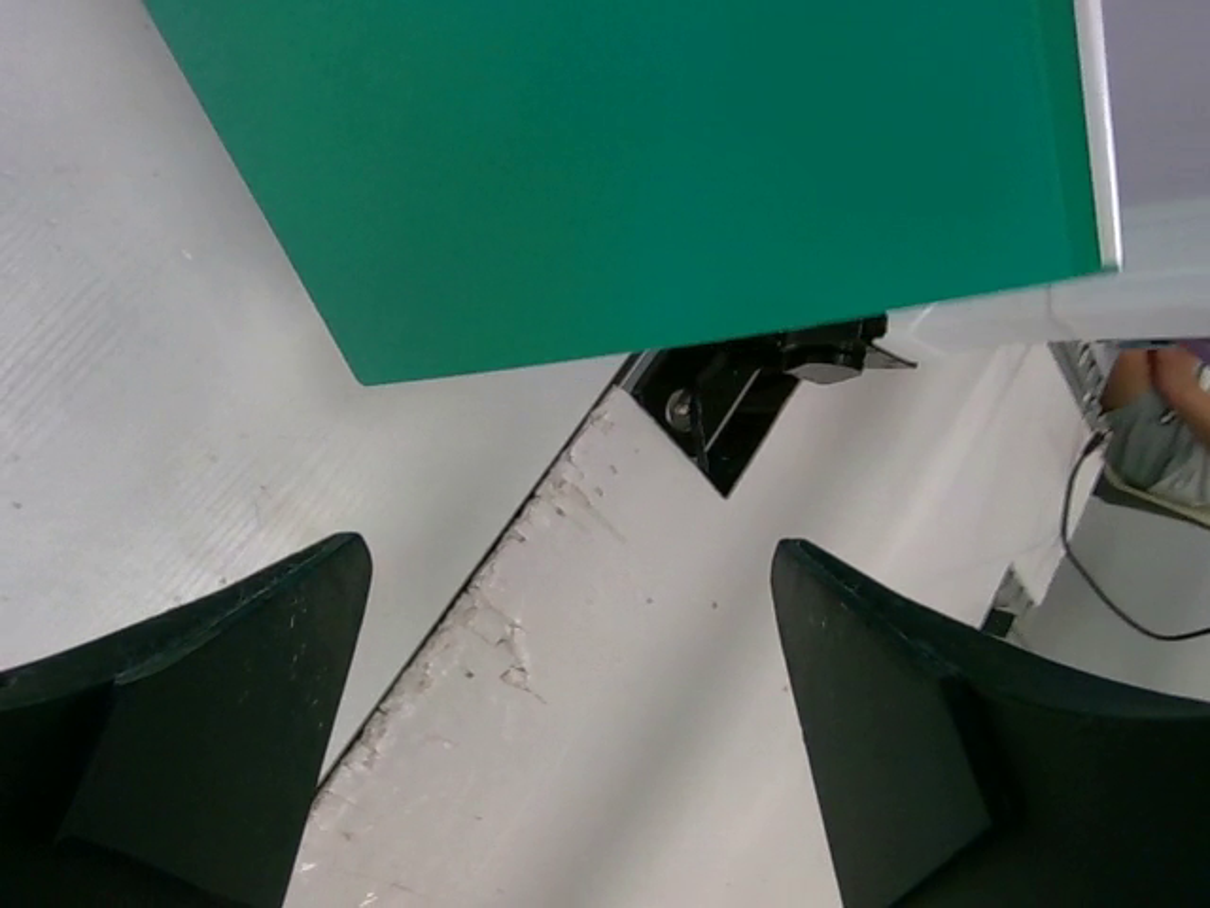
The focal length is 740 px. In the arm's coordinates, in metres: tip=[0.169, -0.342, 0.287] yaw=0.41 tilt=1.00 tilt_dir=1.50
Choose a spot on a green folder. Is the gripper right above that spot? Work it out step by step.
Green folder: at (498, 184)
Going straight down, the gripper lands at: (276, 482)
Gap right in the picture: about 0.004 m
Gap up in the picture: about 0.084 m
Picture right, in the arm's axes = (cos(yaw), sin(yaw)) = (cos(0.41), sin(0.41)) = (0.917, 0.399)
Picture up, in the arm's axes = (-sin(yaw), cos(yaw)) = (-0.399, 0.917)
Move = gap right * picture right + gap up * picture up = 0.004 * (0.917, 0.399) + 0.084 * (-0.399, 0.917) = (-0.030, 0.079) m
Goal = tip + move = (0.169, -0.342) + (-0.030, 0.079) = (0.139, -0.263) m
Distance to move = sqrt((-0.030)^2 + 0.079^2) = 0.085 m
Lined up (within 0.02 m)? 0.085 >= 0.02, so no
